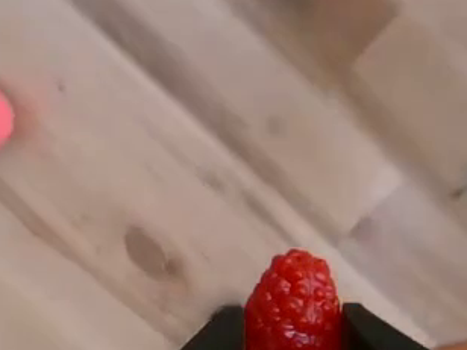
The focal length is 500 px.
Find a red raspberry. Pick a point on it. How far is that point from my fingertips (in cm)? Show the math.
Where the fingertips would meet: at (298, 326), depth ≈ 10.9 cm
Red raspberry: at (294, 315), depth ≈ 9.9 cm
Forward = object depth − fingertip depth = 9.9 − 10.9 = -1.0 cm
Right of the fingertips ≈ -0.2 cm
Down from the fingertips ≈ -0.4 cm
Total distance = √(forward² + right² + down²) = √((-1.0)² + (-0.2)² + (-0.4)²) = 1.1 cm
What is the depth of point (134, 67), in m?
0.21
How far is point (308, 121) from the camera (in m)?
0.21
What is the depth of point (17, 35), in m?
0.21
